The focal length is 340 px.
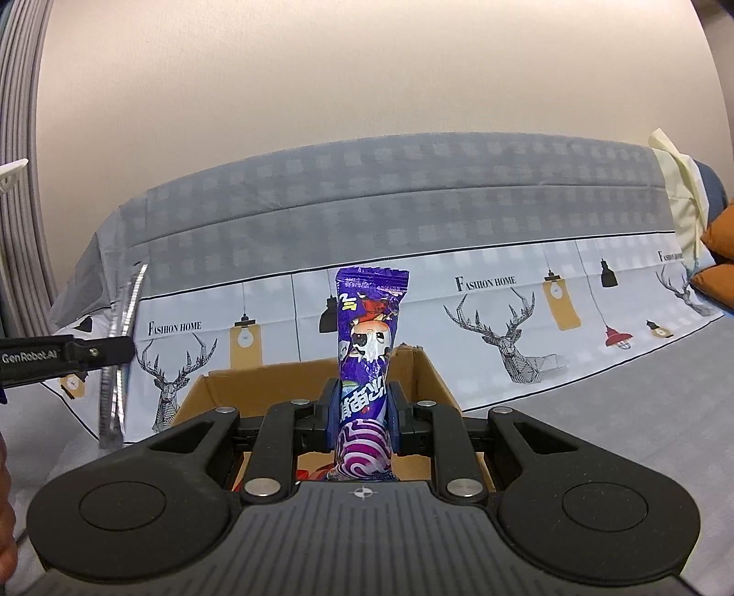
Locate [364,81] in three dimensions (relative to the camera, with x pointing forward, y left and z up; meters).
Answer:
(0.716, 0.002, 0.556)

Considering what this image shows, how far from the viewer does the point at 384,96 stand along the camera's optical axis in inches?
28.73

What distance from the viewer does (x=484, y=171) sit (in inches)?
25.58

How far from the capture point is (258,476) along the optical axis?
0.197 feet

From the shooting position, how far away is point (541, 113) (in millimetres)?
741

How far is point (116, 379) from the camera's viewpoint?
18.2cm

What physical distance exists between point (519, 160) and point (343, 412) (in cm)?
72.9

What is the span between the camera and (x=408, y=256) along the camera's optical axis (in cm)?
64.6

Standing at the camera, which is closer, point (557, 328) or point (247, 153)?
point (557, 328)

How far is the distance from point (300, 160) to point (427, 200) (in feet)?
0.877

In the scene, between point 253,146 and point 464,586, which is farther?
point 253,146

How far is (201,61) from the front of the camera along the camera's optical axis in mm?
661

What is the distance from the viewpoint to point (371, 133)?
29.74 inches

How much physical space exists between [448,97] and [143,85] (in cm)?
83.9

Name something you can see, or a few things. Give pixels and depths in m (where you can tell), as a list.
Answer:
- silver pack (112, 405)
- red wrapper (317, 472)
- purple candy packet (369, 344): 0.137 m
- open cardboard box (426, 366): 0.387 m

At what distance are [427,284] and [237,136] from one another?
58.6 cm

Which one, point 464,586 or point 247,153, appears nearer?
point 464,586

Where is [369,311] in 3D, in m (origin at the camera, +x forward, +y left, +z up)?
(0.146, -0.002, -0.002)
